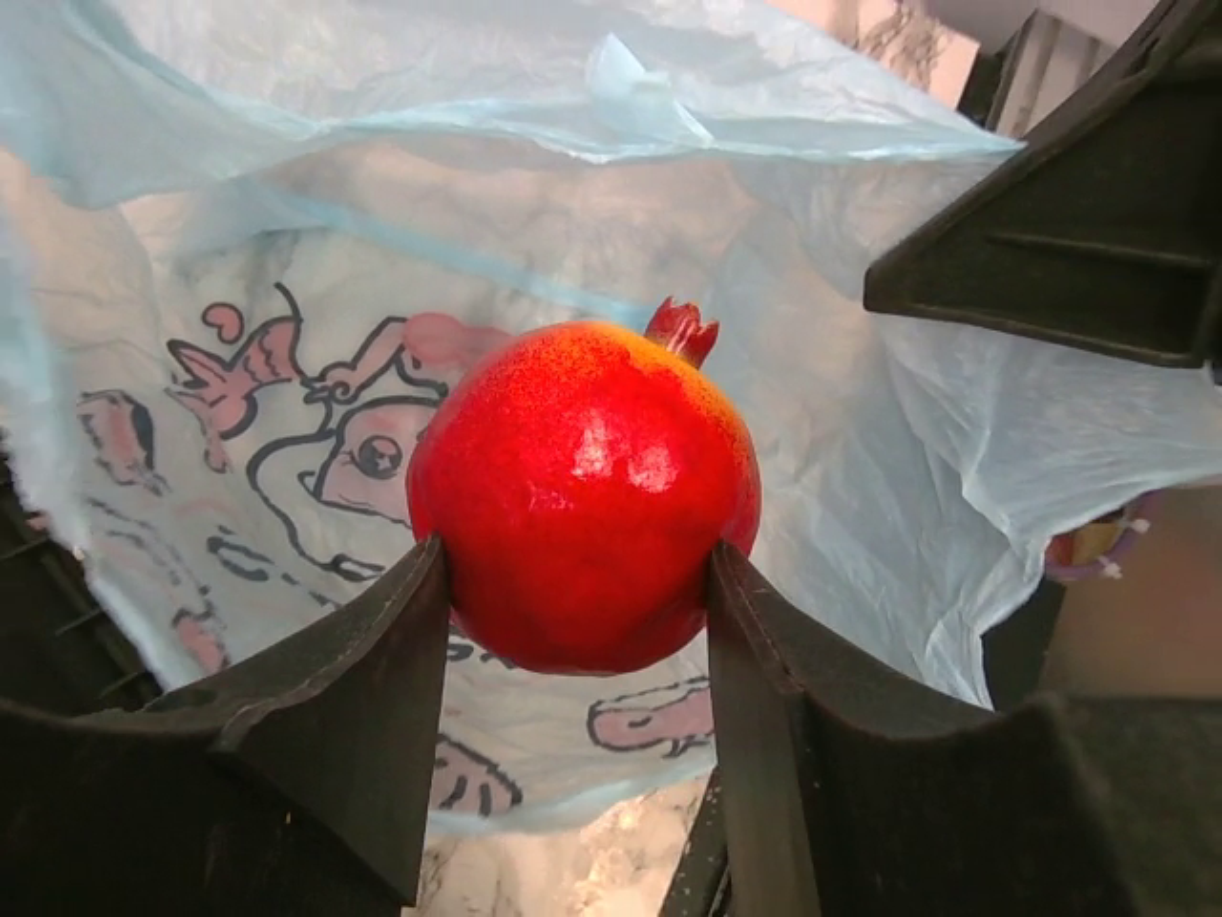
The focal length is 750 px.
- Width of the red round fruit please. [centimetres] Return JSON.
- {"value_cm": 6.2}
- Work out whether the brown stem or the red round fruit is the more distant one. Return JSON.
- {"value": "brown stem"}
- Estimate the distance that separates the red round fruit seen at <583, 469> and the light-blue plastic bag seen at <281, 209>. [centimetres] Return JSON.
- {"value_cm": 34.5}
